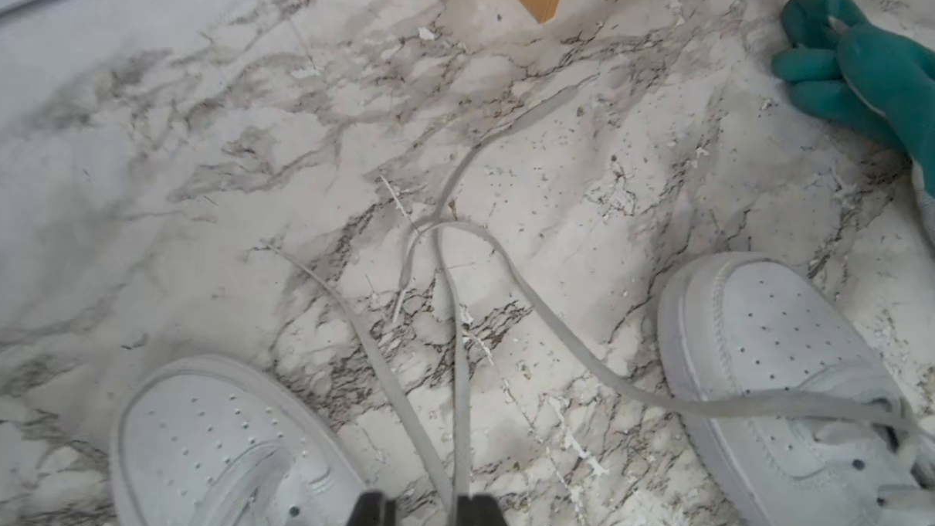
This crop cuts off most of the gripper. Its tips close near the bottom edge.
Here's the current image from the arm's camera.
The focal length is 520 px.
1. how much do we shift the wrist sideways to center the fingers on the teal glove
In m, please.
0.268 metres to the right, more or less.
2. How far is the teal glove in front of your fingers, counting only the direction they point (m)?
That'd be 0.254 metres.
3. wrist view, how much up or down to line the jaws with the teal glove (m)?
Offset is 0.019 metres up.
